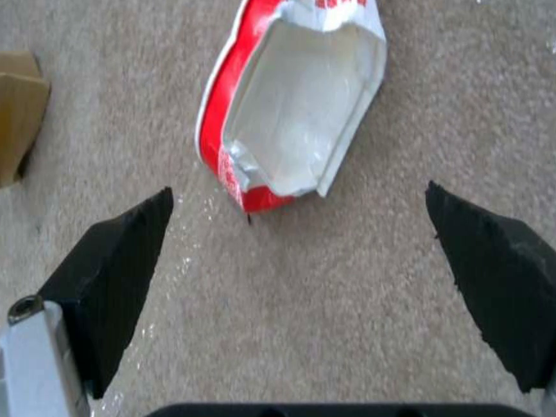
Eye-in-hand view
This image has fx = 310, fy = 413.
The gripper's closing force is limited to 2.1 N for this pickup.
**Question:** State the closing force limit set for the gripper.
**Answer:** 2.1 N

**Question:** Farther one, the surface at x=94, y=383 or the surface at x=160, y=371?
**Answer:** That would be the surface at x=160, y=371.

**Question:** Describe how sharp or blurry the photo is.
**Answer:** Slightly soft and blurry

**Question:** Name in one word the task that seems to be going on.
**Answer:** Grasping

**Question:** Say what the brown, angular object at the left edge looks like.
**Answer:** It looks like a piece of folded cardboard.

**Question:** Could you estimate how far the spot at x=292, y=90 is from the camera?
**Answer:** Estimated at 0.170 m.

